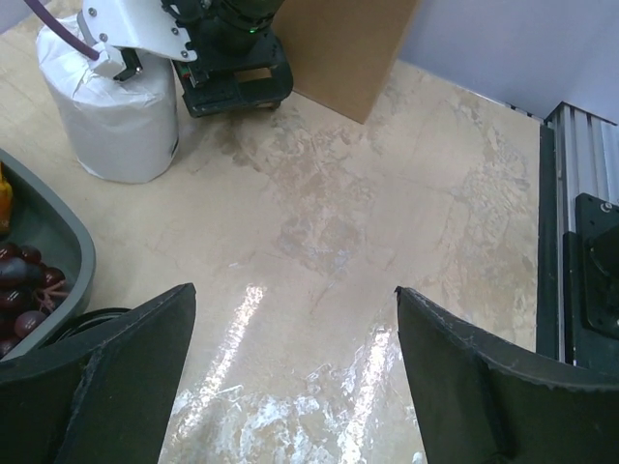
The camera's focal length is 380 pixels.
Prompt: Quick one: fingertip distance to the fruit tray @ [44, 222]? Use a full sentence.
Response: Measured from the fingertips, the fruit tray is 311 mm away.

